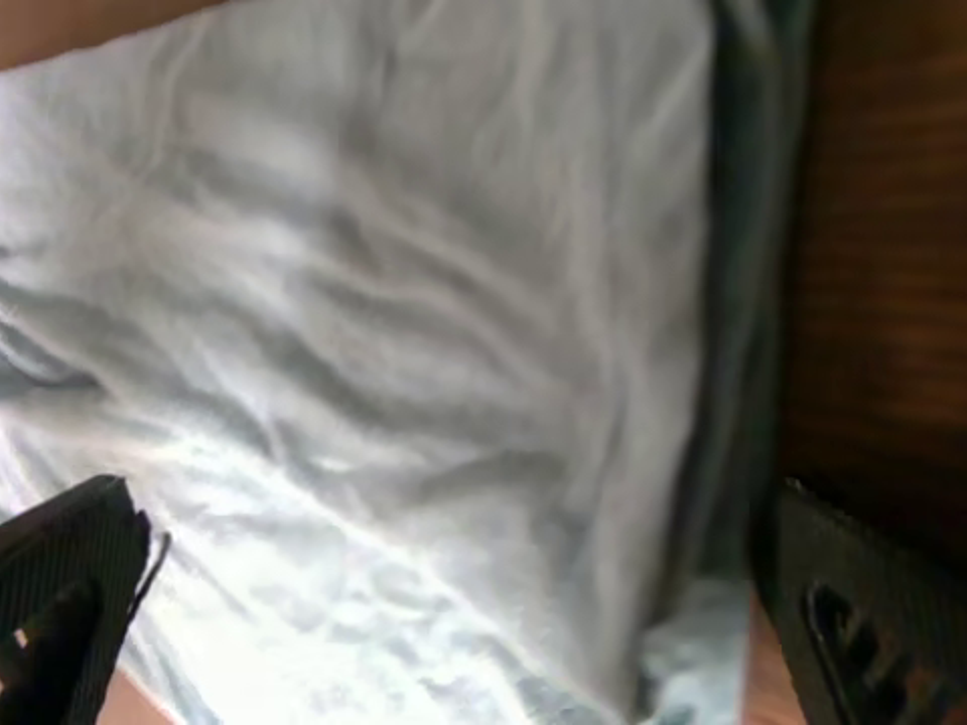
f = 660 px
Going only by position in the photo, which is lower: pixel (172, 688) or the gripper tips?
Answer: pixel (172, 688)
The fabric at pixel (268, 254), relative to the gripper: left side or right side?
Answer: left
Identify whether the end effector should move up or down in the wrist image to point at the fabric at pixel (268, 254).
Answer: up
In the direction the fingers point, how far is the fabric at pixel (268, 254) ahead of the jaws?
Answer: 3 inches
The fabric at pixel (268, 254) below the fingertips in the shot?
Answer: no
